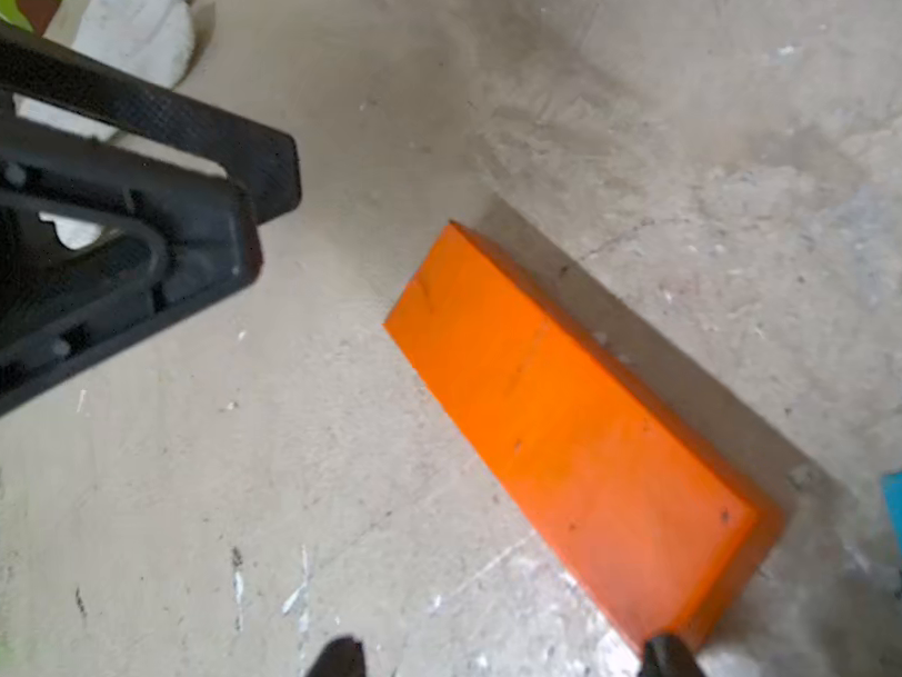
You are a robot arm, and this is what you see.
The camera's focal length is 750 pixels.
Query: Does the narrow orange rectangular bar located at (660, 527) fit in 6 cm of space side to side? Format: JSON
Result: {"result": true}
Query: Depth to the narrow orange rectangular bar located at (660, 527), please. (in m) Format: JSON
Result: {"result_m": 0.12}
